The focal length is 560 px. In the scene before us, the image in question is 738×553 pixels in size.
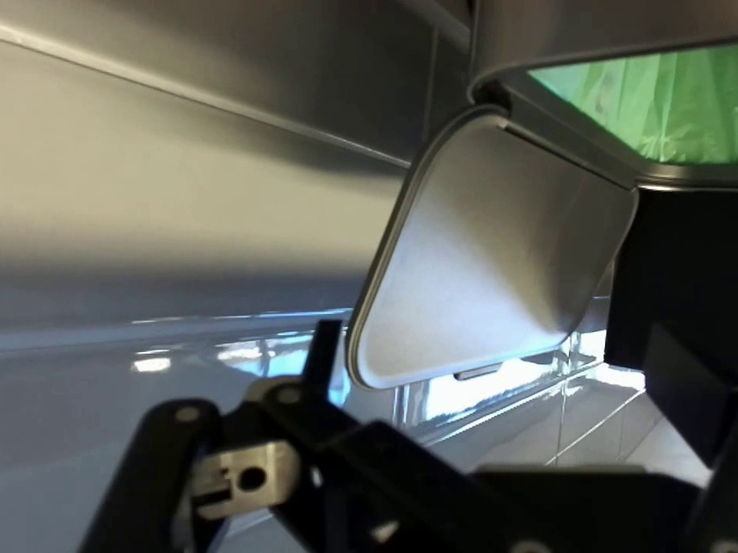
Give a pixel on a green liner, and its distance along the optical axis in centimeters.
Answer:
(721, 108), 30.9 centimeters

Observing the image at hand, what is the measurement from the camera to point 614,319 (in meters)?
0.38

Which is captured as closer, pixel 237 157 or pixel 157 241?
pixel 157 241

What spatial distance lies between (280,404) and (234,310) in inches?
6.99

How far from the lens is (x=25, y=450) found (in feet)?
0.71

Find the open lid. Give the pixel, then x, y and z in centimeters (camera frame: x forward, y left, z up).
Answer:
(483, 262), at (24.1, -4.9, 0.6)

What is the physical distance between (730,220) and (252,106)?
0.922 ft

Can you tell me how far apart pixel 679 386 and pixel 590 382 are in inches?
31.72

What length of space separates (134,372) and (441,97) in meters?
0.27

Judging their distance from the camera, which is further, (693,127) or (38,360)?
(693,127)

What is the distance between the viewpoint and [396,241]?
194 mm

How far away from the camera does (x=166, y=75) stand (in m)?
0.23

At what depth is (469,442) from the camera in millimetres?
545

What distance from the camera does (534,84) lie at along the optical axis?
0.657ft

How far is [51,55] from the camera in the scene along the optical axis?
0.20 metres

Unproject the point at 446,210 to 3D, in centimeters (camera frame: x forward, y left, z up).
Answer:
(20.4, -2.8, 2.4)

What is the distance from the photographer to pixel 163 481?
0.295 feet

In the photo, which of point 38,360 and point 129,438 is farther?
point 129,438

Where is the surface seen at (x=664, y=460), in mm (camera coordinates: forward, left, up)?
(1169, -624, -389)
